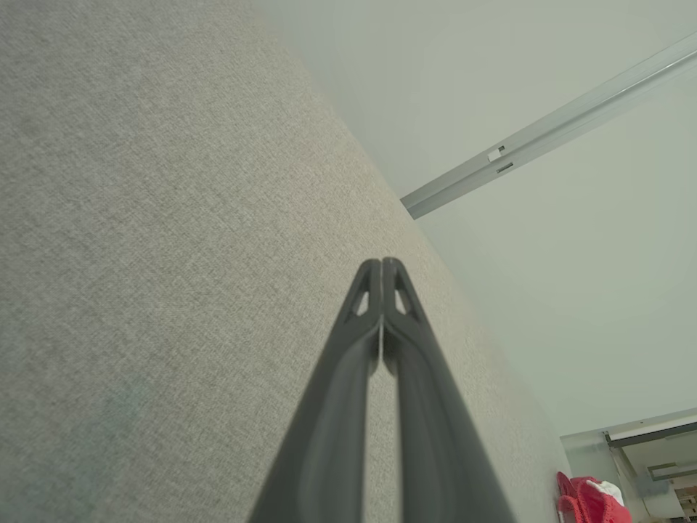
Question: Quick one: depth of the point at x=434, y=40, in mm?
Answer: About 606 mm from the camera.

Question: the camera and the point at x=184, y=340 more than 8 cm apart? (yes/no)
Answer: yes

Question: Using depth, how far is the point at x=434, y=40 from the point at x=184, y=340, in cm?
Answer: I get 66 cm.

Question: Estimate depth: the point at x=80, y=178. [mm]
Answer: Approximately 156 mm.

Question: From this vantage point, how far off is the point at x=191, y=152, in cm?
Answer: About 21 cm.

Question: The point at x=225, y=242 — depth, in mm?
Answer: It's roughly 202 mm from the lens.

